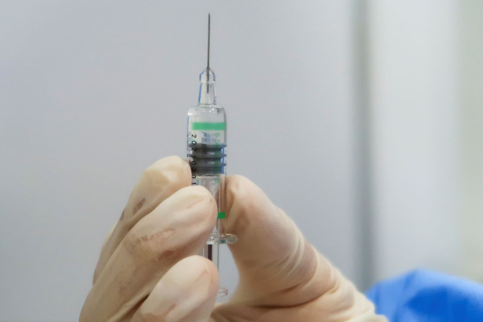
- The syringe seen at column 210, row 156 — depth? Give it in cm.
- 12.7 centimeters
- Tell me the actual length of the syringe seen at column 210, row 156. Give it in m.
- 0.066 meters
